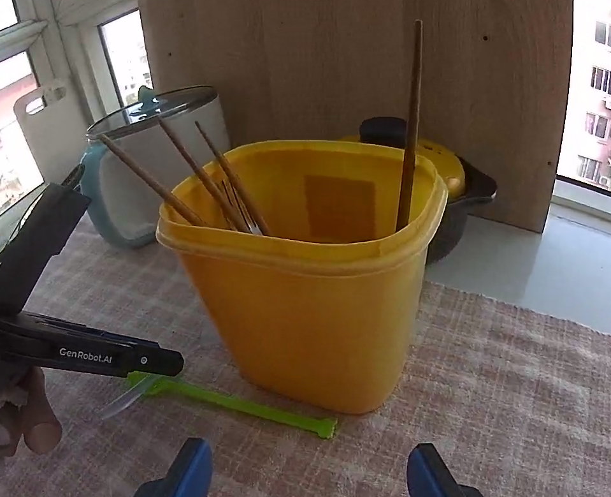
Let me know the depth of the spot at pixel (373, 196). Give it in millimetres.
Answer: 255
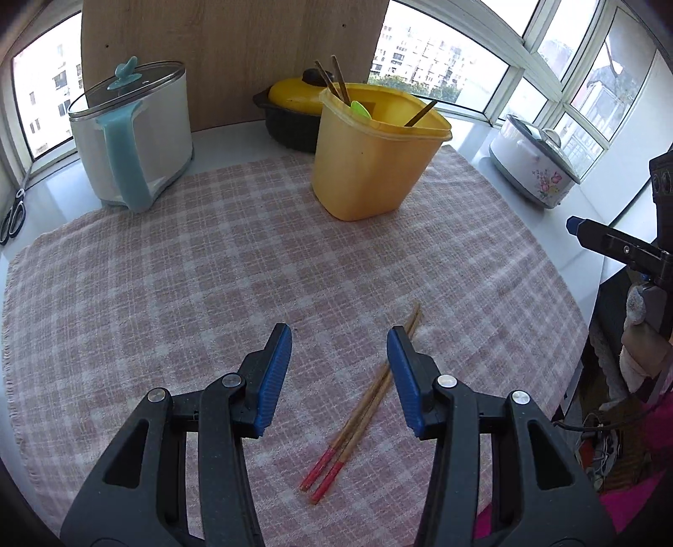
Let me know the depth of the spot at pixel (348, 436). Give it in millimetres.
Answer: 188
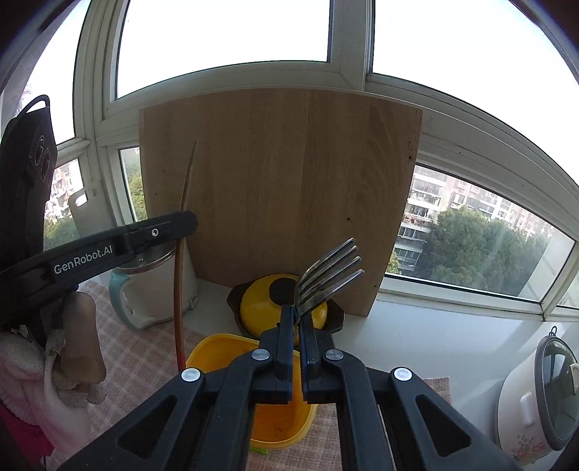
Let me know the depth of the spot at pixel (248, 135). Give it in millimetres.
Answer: 327
